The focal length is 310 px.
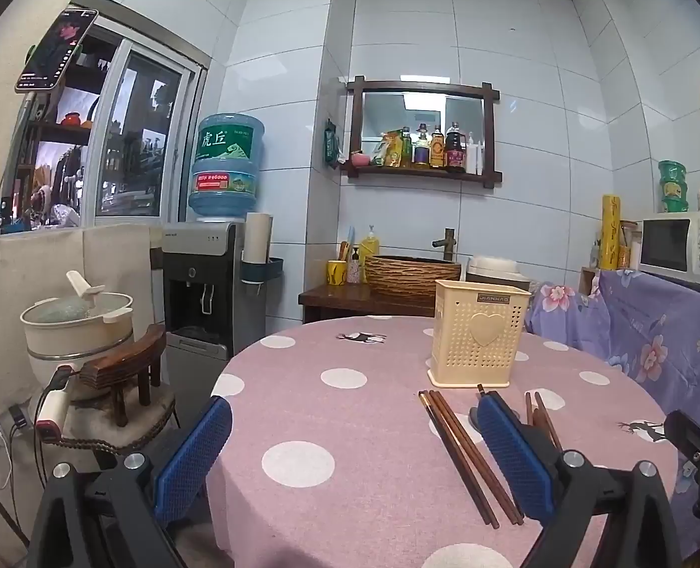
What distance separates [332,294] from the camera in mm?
1153

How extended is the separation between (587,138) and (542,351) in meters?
1.393

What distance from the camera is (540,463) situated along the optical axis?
0.187ft

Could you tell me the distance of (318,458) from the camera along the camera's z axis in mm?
268

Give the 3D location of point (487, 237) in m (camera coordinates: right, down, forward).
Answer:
(0.664, -0.238, 1.379)

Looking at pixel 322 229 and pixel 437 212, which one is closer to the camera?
pixel 322 229

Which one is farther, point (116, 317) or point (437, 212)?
point (437, 212)

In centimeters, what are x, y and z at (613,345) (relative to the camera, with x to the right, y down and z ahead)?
(102.7, 21.5, 84.6)

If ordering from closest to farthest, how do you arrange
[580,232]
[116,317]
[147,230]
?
[116,317] → [147,230] → [580,232]

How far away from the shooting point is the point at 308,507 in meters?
0.200

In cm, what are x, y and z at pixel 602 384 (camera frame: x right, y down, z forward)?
(48.1, 17.9, 40.9)

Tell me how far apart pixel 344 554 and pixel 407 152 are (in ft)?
4.822

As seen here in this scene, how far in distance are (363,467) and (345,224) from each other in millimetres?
1362

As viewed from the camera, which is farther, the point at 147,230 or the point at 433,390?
the point at 147,230

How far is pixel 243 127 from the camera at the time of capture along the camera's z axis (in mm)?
954

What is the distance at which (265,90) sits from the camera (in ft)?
3.668

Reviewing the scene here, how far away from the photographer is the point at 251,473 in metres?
0.234

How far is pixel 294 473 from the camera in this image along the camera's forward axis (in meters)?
0.241

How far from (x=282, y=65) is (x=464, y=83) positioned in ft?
3.003

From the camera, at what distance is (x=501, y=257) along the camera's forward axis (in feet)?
4.501

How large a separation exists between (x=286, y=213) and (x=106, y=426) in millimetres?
969

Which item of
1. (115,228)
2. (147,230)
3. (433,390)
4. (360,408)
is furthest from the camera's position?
(147,230)

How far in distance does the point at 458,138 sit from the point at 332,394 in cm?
130.1
